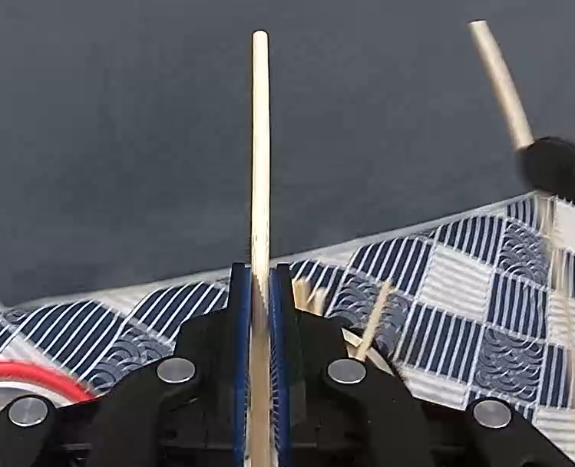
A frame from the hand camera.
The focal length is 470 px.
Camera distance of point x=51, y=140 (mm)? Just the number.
269

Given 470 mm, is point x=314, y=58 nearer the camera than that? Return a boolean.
true

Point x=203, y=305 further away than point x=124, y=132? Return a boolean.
true

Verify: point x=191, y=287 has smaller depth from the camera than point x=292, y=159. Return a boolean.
false

